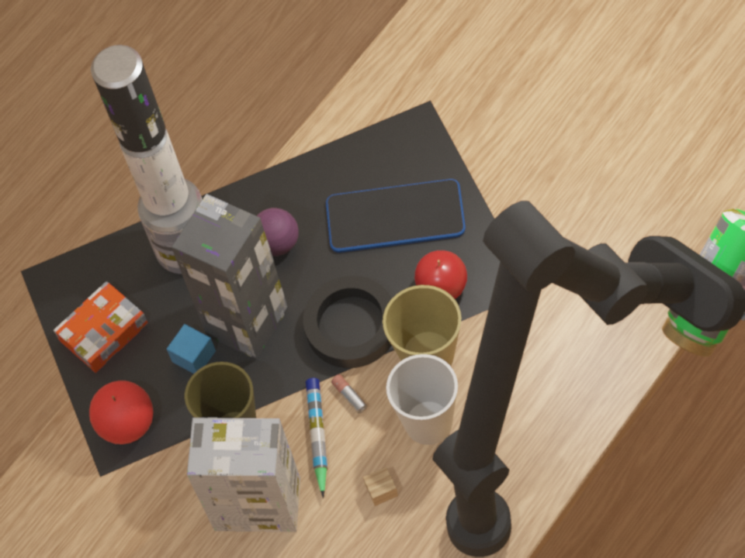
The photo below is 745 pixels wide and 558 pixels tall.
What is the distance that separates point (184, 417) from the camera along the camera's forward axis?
215.5 cm

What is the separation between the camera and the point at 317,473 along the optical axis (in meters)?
2.09

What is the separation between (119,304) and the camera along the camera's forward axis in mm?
2198

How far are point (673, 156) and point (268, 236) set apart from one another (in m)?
0.49

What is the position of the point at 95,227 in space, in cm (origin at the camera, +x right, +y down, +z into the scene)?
(-47.4, -8.8, 324.0)

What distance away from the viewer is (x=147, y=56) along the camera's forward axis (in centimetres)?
339.7

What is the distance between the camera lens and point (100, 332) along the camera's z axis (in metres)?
2.18

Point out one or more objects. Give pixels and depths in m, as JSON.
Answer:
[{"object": "box", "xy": [244, 474], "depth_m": 1.933}, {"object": "can", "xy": [128, 98], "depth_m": 1.941}]

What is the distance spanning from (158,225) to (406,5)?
0.47 metres

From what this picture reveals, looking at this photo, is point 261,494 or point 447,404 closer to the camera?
point 261,494

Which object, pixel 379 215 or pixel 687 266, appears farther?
pixel 379 215

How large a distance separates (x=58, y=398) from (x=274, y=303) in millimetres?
1034

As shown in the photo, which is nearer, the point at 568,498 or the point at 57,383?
the point at 568,498

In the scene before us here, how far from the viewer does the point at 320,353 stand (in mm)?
2156

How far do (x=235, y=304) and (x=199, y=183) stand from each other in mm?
1229

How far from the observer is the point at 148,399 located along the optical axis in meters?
2.12

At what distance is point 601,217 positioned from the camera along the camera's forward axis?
222.3cm

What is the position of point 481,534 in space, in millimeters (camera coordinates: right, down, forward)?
(116, 273, 2018)
